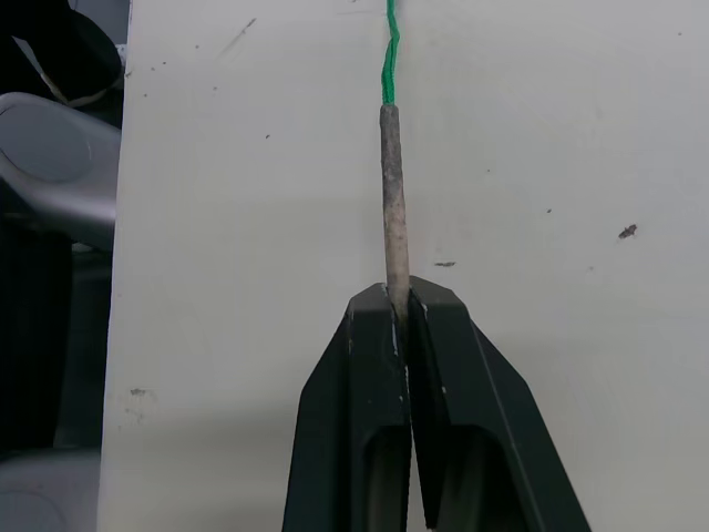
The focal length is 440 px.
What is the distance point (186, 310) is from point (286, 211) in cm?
4.1

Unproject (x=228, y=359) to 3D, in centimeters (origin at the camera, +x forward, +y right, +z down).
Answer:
(12.2, -3.5, 2.7)

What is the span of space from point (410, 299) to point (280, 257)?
2.19 inches

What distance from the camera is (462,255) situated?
127mm

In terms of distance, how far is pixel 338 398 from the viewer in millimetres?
66

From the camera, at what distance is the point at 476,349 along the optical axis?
6.8cm

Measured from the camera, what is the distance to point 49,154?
317mm

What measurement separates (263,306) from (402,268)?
0.169 ft

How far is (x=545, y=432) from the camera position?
2.40 inches

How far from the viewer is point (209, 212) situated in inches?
5.28

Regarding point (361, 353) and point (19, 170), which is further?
point (19, 170)

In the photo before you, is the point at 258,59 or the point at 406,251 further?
the point at 258,59

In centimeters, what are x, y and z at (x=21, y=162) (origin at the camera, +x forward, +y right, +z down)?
(31.1, -24.1, -7.3)

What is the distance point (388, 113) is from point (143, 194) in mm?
80

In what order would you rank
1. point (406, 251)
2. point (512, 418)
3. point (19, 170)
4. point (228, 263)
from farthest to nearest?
point (19, 170)
point (228, 263)
point (406, 251)
point (512, 418)

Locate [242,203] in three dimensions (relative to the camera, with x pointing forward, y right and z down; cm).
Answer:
(13.4, -3.5, -1.8)

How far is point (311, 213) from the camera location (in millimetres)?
133

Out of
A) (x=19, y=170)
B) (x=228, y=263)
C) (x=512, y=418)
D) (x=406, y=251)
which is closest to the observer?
(x=512, y=418)

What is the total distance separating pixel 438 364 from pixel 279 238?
0.077 metres

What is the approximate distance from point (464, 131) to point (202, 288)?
95mm

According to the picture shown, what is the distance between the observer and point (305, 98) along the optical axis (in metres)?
0.145

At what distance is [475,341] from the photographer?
0.229 ft

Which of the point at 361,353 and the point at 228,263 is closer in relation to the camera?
the point at 361,353
